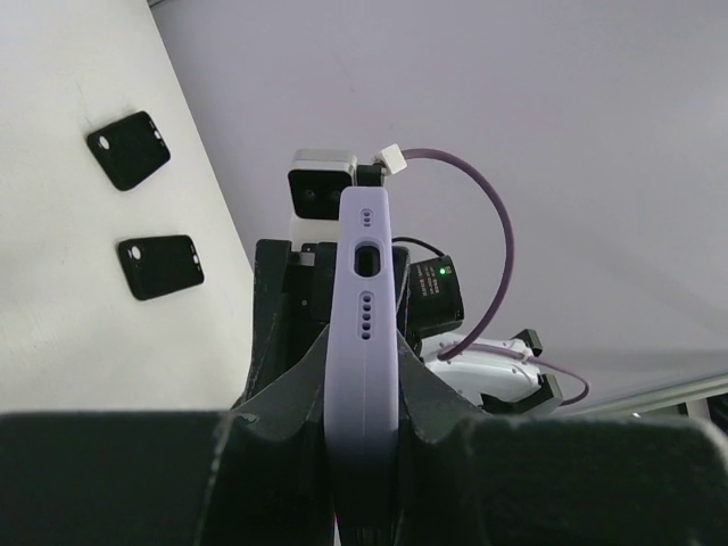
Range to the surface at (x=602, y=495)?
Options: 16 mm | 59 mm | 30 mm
30 mm
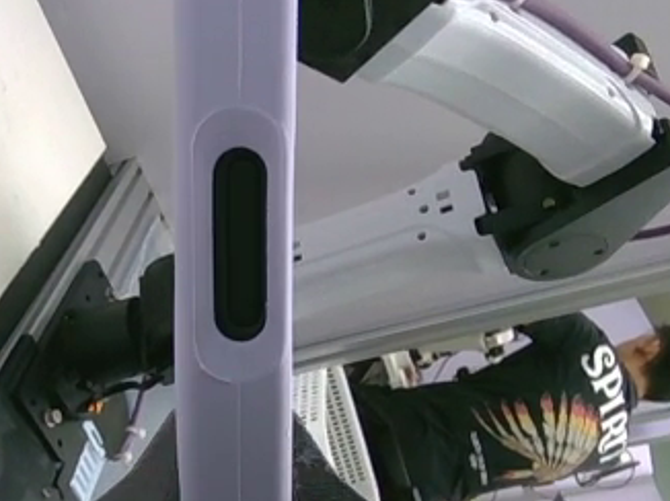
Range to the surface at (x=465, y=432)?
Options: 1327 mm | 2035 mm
2035 mm
